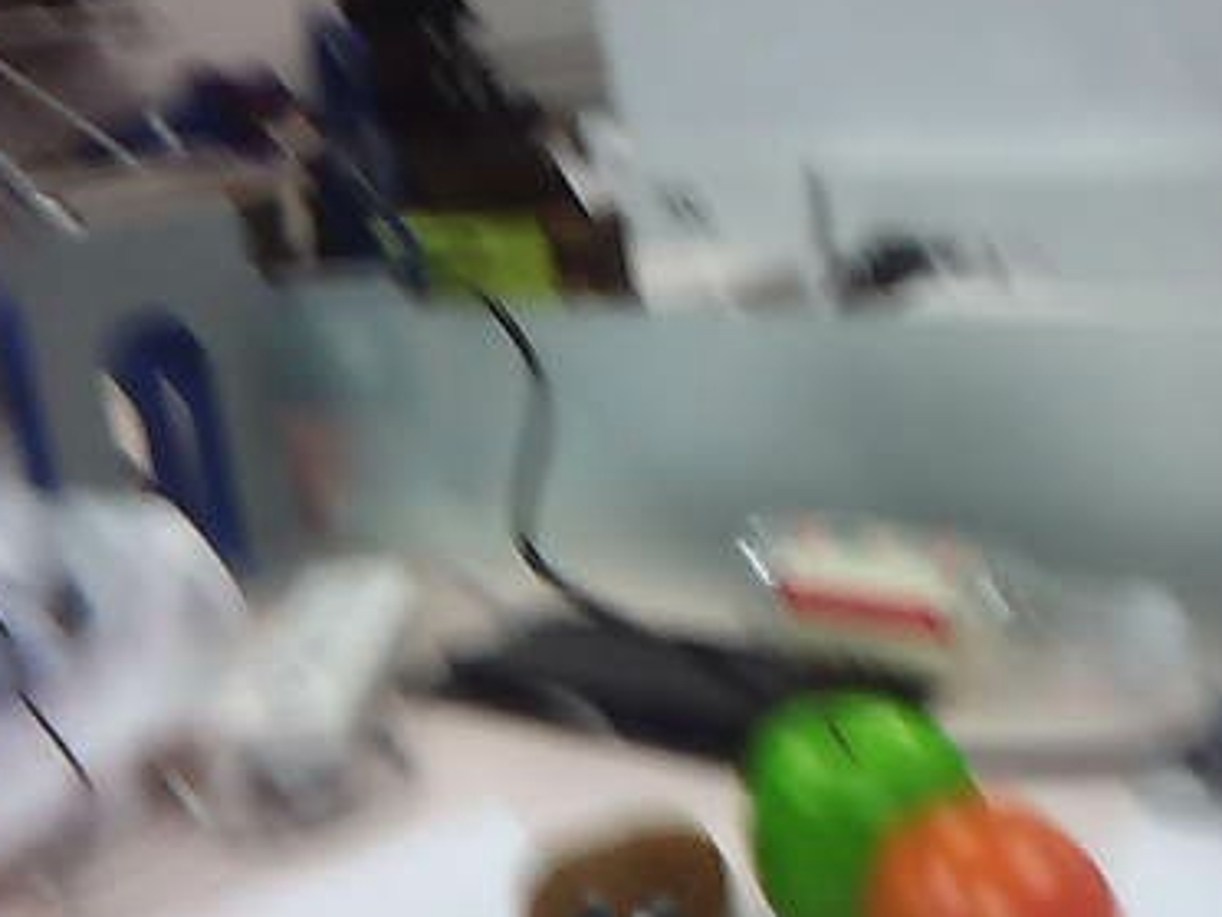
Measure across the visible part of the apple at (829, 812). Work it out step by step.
Physical size ≈ 8.0 cm
Edge pixels: (768, 905), (902, 702)
Apparent size = √((902 − 768)² + (905 − 702)²) = 243 px
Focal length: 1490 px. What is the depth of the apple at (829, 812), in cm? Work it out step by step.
Depth = focal length × physical size / apparent size = 1490 × 8.0 / 243 = 49.1 cm
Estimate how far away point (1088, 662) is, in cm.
65.6
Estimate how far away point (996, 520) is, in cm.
72.1
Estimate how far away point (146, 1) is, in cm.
419.9
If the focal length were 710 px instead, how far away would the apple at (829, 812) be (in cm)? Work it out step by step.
Depth = focal length × physical size / apparent size = 710 × 8.0 / 243 = 23.4 cm
